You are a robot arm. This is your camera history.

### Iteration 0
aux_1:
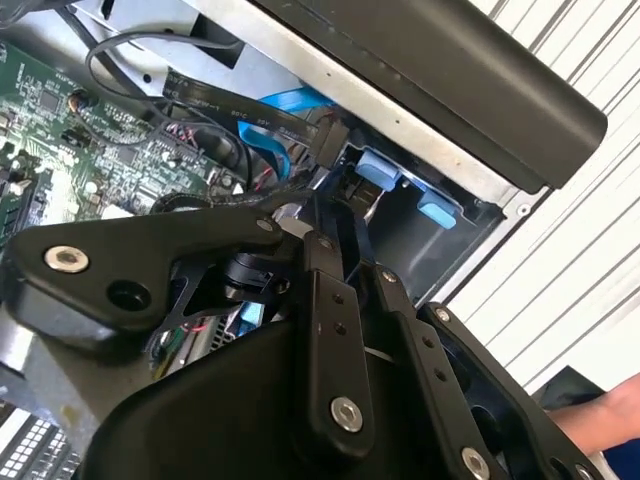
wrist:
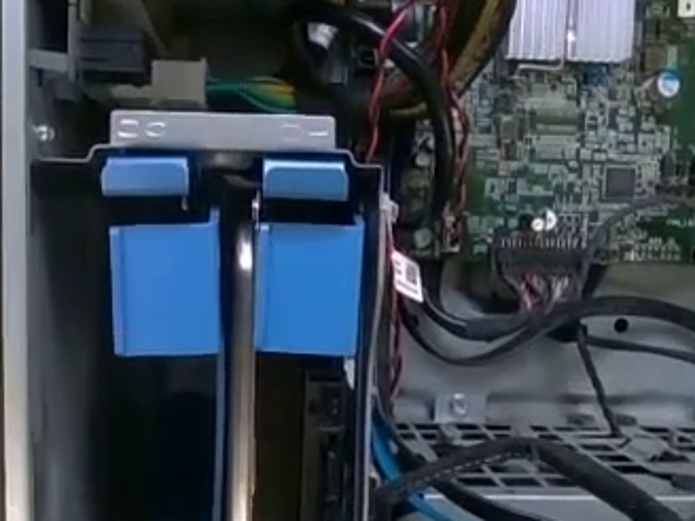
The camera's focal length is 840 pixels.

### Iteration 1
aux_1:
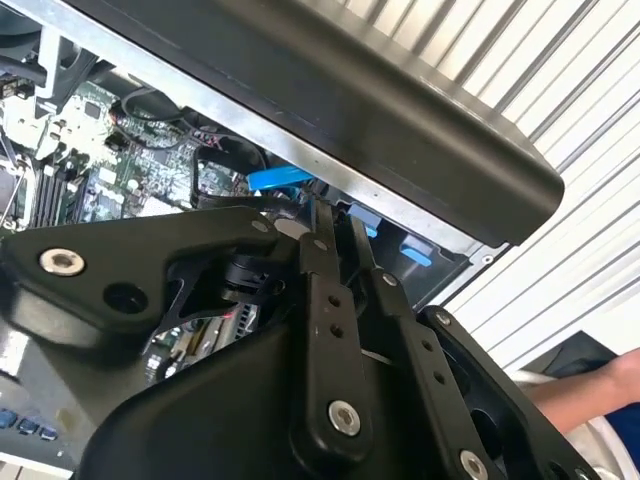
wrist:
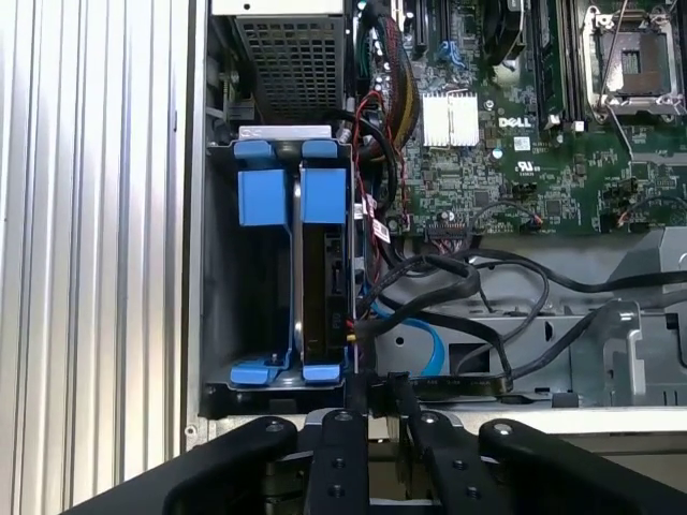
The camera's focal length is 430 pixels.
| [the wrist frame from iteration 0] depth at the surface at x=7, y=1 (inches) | 5.8 |
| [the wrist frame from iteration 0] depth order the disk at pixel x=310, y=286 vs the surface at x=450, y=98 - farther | surface at x=450, y=98 |
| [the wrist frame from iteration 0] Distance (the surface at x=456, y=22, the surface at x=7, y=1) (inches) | 5.3 |
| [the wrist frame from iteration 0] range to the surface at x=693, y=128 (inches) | 12.6 |
